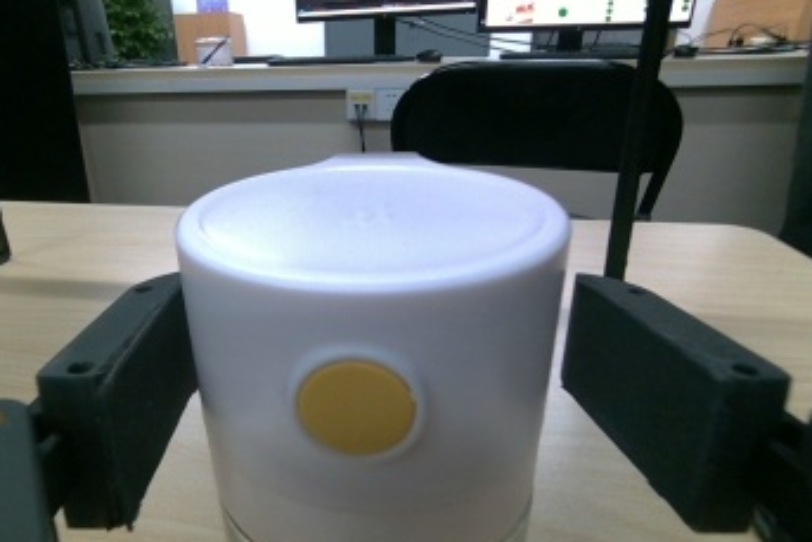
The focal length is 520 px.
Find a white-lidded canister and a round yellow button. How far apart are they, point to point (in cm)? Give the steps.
White-lidded canister: pixel (372, 263), depth ≈ 6.1 cm
Round yellow button: pixel (356, 396), depth ≈ 5.2 cm
Gap across the image ≈ 1.4 cm
Depth gap = 6.1 - 5.2 = 0.9 cm
Total distance = √(gap across the image² + depth gap²) = √(1.4² + 0.9²) = 1.7 cm
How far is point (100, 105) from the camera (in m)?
1.613
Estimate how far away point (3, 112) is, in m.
1.293
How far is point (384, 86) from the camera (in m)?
1.424
